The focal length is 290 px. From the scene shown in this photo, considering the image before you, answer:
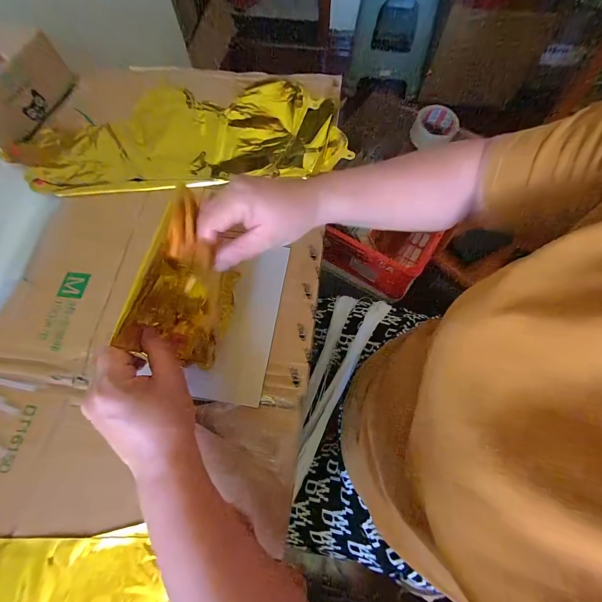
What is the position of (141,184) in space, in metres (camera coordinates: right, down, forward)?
(-0.222, -0.160, 0.405)

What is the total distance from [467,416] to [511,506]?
5.1 cm

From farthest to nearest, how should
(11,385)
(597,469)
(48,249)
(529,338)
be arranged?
(48,249), (11,385), (529,338), (597,469)

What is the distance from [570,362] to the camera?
15.5 centimetres

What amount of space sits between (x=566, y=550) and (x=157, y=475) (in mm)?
233

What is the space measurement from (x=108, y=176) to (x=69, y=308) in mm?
199

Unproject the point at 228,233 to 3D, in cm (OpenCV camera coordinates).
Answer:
(-6.4, -5.8, 25.6)

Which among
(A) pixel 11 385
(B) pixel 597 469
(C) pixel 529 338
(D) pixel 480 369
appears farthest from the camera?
(A) pixel 11 385

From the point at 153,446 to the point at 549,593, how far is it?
232 millimetres

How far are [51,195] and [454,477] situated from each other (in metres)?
0.559

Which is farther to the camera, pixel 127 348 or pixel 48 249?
pixel 48 249

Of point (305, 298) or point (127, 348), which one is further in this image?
point (305, 298)

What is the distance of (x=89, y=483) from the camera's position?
26.9 cm

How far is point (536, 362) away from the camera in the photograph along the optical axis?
0.167m

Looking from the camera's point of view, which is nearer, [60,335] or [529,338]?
[529,338]

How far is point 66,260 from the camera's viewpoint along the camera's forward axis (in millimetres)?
369

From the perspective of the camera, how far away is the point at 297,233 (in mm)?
275

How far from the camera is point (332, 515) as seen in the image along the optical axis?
1.362 feet

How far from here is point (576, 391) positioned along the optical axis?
0.150m

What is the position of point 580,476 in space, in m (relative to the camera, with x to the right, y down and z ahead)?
(0.127, 0.080, 0.134)

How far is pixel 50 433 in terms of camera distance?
28.9 centimetres

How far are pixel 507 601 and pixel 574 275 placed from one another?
6.67 inches

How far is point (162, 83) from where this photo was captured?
0.502 meters
